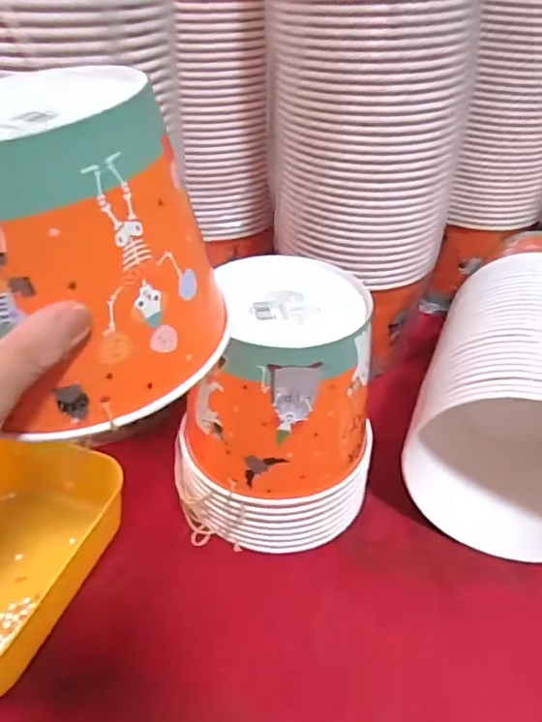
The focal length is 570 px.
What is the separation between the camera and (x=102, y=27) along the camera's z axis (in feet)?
1.14

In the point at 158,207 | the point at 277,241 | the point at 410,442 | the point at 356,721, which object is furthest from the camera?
the point at 277,241

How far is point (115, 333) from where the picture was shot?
0.26m

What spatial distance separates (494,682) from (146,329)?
33.7 cm

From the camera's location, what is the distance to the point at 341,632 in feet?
1.35

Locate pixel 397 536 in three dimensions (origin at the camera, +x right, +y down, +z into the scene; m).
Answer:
(0.105, 0.146, 0.470)

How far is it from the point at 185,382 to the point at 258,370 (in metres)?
0.09

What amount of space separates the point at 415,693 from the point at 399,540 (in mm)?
115

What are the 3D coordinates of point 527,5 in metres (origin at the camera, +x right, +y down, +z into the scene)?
(0.273, -0.378, 0.601)

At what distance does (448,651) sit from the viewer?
400 mm

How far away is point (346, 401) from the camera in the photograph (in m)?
0.41

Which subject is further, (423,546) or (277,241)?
(277,241)

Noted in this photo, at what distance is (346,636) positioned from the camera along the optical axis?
1.343ft

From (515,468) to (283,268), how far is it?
358 mm

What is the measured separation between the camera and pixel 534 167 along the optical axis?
2.188 feet

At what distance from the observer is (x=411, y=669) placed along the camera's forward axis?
0.39 metres

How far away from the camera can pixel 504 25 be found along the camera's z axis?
0.61m

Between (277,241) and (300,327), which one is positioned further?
(277,241)

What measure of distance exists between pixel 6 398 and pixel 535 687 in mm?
386

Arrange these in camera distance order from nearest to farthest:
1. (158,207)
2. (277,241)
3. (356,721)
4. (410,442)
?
(158,207) → (356,721) → (410,442) → (277,241)

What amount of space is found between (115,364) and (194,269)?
0.06 meters

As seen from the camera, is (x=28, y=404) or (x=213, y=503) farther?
(x=213, y=503)

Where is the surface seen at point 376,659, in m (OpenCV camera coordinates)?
(0.074, 0.209, 0.397)
